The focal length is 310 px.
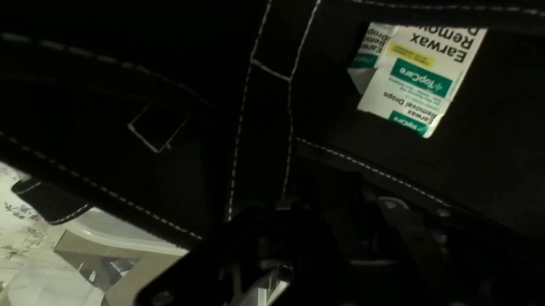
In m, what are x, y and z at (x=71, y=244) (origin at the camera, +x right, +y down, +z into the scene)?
(-0.464, 0.204, 0.714)

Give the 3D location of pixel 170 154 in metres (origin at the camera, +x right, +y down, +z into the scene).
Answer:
(-0.057, 0.000, 0.172)

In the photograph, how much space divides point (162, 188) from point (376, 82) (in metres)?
0.132

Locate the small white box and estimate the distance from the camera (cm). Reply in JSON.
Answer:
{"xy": [421, 80], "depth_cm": 17.0}

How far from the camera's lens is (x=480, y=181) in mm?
193

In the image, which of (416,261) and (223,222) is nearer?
(416,261)

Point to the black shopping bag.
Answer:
(191, 85)

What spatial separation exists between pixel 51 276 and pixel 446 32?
0.978m

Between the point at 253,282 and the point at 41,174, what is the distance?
9.7 centimetres

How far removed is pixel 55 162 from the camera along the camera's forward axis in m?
0.133

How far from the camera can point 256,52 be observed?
0.491 feet

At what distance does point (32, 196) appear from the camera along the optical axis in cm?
18.4

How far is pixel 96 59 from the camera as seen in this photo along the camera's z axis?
0.323 feet

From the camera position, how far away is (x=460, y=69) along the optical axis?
0.166 metres

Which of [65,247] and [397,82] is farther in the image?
[65,247]

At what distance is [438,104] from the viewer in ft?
0.562

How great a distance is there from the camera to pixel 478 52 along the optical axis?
163 mm

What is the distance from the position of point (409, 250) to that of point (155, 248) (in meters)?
0.184

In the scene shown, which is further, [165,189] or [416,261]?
[165,189]
